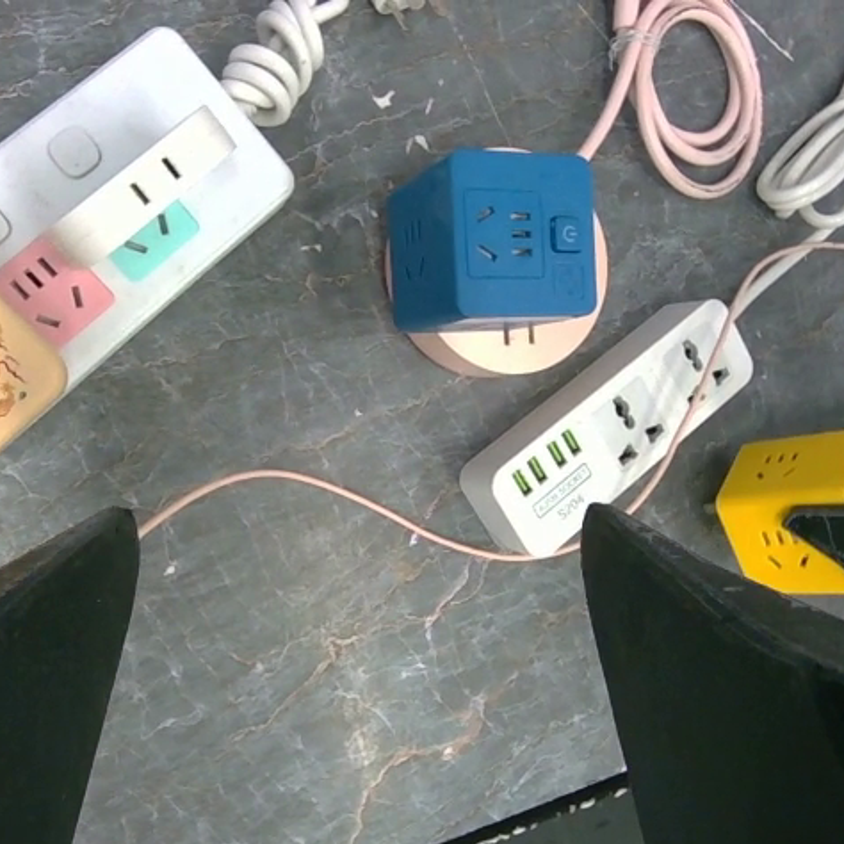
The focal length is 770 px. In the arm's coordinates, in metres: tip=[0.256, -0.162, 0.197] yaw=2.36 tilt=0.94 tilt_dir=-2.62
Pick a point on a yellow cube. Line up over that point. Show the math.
Yellow cube: at (802, 470)
Going straight down, the gripper lands at: (212, 480)
Error right in the picture ~ 0.275 m
Error up in the picture ~ 0.000 m
Picture right, in the arm's axes = (cos(yaw), sin(yaw)) = (cos(2.36), sin(2.36)) = (-0.710, 0.704)
Picture up, in the arm's axes = (-sin(yaw), cos(yaw)) = (-0.704, -0.710)
Move = error right * picture right + error up * picture up = 0.275 * (-0.710, 0.704) + 0.000 * (-0.704, -0.710) = (-0.195, 0.194) m
Goal = tip + move = (0.256, -0.162) + (-0.195, 0.194) = (0.061, 0.032) m
Length of the move = sqrt((-0.195)**2 + 0.194**2) = 0.275 m
Lined up before the move (within 0.02 m)? 0.275 >= 0.02, so no
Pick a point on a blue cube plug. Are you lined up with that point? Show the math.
Blue cube plug: at (494, 214)
Going straight down, the gripper lands at: (212, 480)
Error right in the picture ~ 0.086 m
Error up in the picture ~ 0.097 m
Picture right, in the arm's axes = (cos(yaw), sin(yaw)) = (cos(2.36), sin(2.36)) = (-0.710, 0.704)
Picture up, in the arm's axes = (-sin(yaw), cos(yaw)) = (-0.704, -0.710)
Move = error right * picture right + error up * picture up = 0.086 * (-0.710, 0.704) + 0.097 * (-0.704, -0.710) = (-0.129, -0.008) m
Goal = tip + move = (0.256, -0.162) + (-0.129, -0.008) = (0.127, -0.170) m
Length of the move = sqrt((-0.129)**2 + (-0.008)**2) = 0.129 m
Lined up (within 0.02 m)? 0.129 >= 0.02, so no
